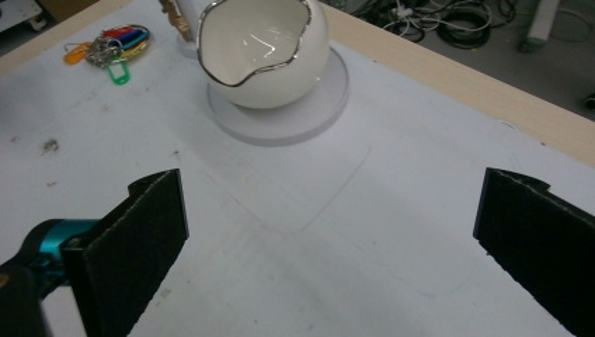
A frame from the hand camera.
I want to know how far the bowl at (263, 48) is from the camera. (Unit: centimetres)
about 35.6 cm

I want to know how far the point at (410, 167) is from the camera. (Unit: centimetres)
about 30.5 cm

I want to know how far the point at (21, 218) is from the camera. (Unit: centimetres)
about 30.9 cm

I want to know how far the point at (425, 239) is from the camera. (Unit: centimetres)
about 26.9 cm

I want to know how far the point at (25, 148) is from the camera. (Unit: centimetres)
about 35.4 cm

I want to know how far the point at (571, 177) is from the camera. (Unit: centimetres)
about 28.8 cm

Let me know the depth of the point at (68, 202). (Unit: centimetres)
about 31.3 cm

